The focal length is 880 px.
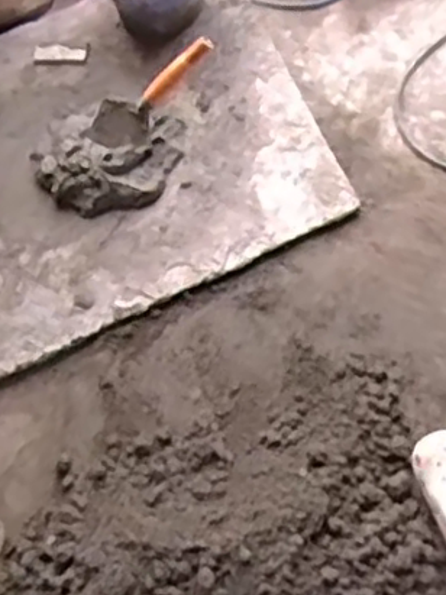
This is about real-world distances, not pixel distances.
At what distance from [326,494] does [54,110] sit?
2.687 ft

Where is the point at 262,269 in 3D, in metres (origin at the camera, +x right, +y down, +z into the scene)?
(0.065, -0.045, 1.431)

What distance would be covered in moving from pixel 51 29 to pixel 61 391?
0.670m

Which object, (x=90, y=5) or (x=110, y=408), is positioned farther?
(x=90, y=5)

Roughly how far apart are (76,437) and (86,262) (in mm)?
276

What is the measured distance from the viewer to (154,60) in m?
1.577

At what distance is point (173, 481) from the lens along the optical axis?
1.315 metres

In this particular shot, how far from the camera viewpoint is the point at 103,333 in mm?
1435

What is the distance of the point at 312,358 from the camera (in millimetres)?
1357

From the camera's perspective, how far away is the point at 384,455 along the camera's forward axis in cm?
126.4

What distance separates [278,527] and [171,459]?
22.7 cm

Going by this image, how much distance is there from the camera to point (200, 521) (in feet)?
4.100

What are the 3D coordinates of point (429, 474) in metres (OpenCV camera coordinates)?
(0.281, 0.240, 1.203)

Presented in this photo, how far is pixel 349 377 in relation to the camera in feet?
4.367

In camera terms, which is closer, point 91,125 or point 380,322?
point 380,322

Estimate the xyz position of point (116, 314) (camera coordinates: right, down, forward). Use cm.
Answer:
(-16.7, 2.6, 143.0)

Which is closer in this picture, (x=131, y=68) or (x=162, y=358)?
(x=162, y=358)

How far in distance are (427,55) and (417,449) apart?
2.323 feet

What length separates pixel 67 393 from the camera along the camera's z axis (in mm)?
1424

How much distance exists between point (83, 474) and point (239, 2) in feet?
2.845

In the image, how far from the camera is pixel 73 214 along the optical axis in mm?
1499
